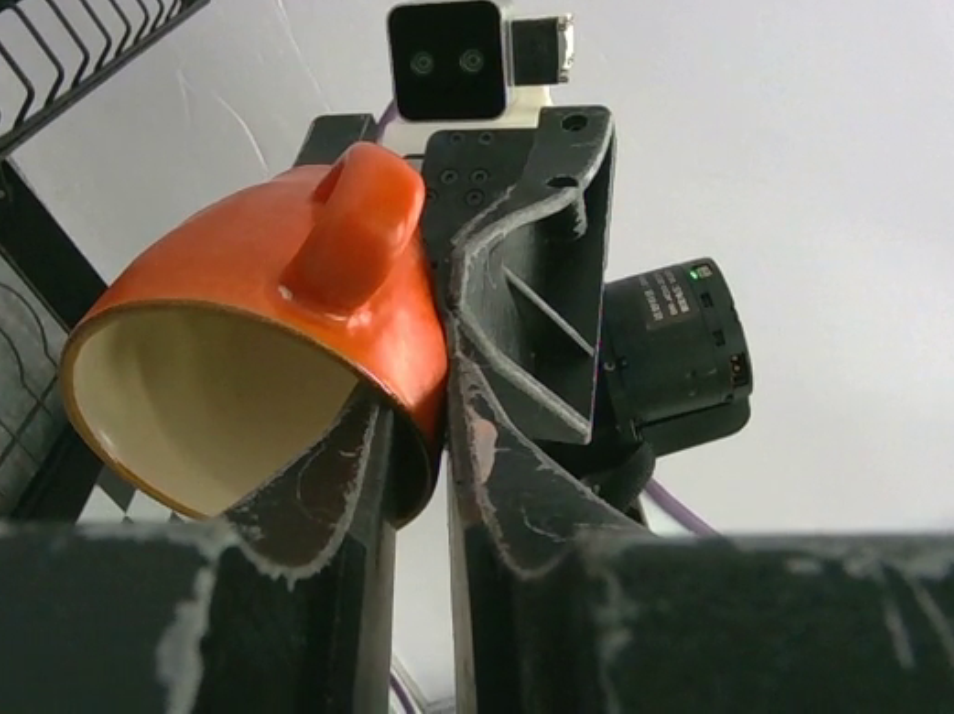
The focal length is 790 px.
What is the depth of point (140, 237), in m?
0.68
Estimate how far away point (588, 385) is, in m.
0.20
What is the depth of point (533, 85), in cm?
28.2
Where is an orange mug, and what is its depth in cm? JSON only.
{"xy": [271, 306], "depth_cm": 11.2}
